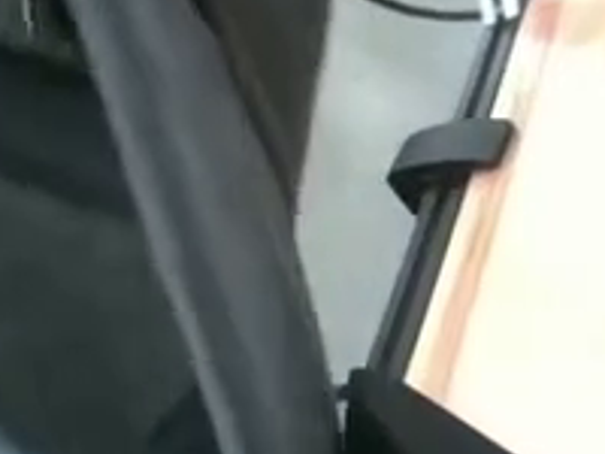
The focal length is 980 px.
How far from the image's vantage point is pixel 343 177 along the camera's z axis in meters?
0.512

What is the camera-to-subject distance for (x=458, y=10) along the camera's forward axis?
21.92 inches

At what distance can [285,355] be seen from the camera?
0.284ft

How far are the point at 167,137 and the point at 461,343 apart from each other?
309 millimetres

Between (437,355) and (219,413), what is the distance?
0.305m

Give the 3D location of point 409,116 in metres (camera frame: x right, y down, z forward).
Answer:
(0.053, -0.056, 0.509)

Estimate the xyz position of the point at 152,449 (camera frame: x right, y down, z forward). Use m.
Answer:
(-0.013, 0.019, 0.081)

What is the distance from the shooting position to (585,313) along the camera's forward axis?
0.348 m

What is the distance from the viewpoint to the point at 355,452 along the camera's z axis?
3.77 inches

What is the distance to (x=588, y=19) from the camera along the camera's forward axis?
467 mm

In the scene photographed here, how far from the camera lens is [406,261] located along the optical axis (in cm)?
43.0

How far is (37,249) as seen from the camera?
0.416ft

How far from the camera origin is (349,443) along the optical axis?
0.097m

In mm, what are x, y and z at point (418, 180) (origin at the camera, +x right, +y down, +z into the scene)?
(52, -21, 459)
